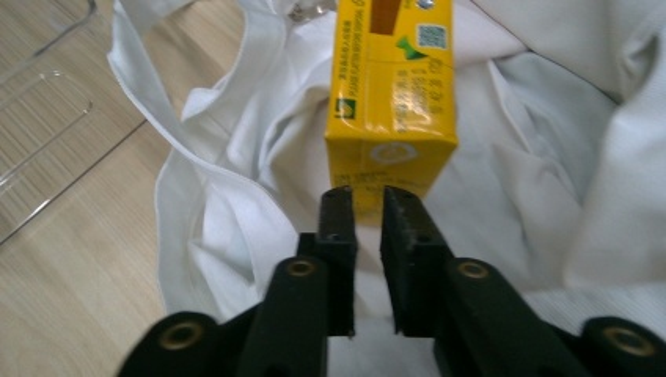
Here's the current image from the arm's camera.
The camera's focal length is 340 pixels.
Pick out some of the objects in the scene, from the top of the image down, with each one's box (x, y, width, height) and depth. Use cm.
1. yellow juice carton: [325, 0, 132, 223], 10.1 cm
2. white cloth bag: [108, 0, 558, 336], 18.5 cm

